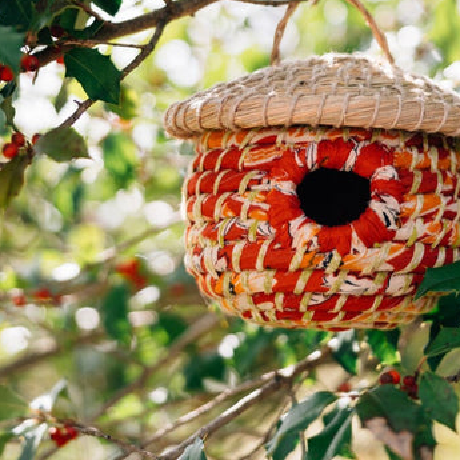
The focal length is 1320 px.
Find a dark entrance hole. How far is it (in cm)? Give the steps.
Pixel: (334, 196)
Edge pixels: (296, 192), (370, 196)
Span in pixels = √((370 - 296)² + (196 - 192)²) = 74 px
Actual span ≈ 4.1 cm
Distance = focal length × actual span / span in pixels = 1320 × 4.1 / 74 = 73.1 cm
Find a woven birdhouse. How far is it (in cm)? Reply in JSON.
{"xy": [326, 191], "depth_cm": 74.3}
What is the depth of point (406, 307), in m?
0.724
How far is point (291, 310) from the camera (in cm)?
70.8
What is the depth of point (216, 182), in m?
0.728
